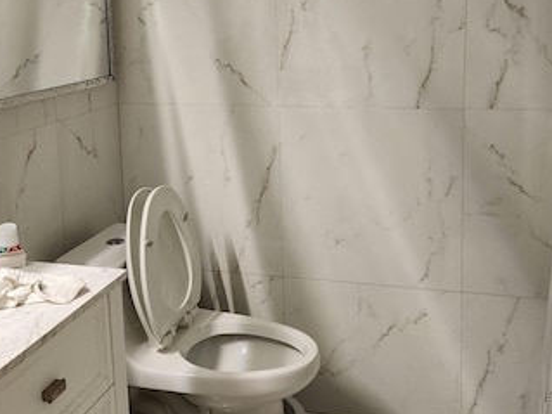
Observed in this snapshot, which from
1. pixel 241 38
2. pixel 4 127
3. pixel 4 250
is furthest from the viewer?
pixel 241 38

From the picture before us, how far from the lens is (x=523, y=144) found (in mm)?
2110

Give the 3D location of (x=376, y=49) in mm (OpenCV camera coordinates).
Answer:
(311, -487, 2166)

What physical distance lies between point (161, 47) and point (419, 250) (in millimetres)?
1082

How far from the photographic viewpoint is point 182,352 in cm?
212

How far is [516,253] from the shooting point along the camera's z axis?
2214 mm

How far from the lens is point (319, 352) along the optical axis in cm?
230

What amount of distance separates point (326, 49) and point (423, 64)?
0.31 metres

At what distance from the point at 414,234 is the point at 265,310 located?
0.60 metres

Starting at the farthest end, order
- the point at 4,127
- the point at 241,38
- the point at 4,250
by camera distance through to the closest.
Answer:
the point at 241,38 > the point at 4,127 > the point at 4,250

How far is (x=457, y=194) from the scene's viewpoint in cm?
222

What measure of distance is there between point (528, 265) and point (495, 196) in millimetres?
238

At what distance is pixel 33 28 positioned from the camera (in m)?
2.00

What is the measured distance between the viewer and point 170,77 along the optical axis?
240cm

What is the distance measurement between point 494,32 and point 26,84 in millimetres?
1344

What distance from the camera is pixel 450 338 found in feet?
7.76

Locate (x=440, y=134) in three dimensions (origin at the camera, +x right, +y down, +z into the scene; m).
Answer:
(0.51, -0.22, 2.18)

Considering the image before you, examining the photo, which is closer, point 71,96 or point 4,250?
point 4,250

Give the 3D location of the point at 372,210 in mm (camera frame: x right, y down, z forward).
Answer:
(313, 8, 2313)

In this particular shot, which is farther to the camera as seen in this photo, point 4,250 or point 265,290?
point 265,290

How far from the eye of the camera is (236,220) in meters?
2.47

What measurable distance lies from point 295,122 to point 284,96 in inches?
3.6

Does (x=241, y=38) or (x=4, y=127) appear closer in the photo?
(x=4, y=127)
